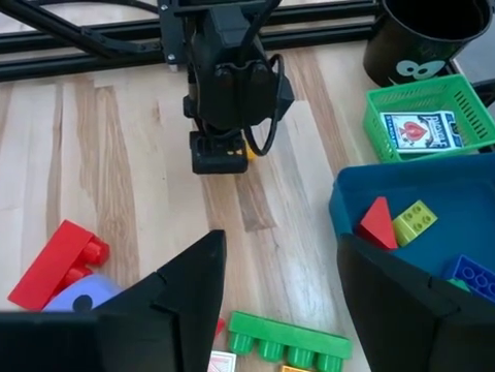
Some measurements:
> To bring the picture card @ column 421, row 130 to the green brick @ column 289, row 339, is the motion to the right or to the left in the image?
Left
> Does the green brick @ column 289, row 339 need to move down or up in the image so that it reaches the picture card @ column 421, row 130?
Up
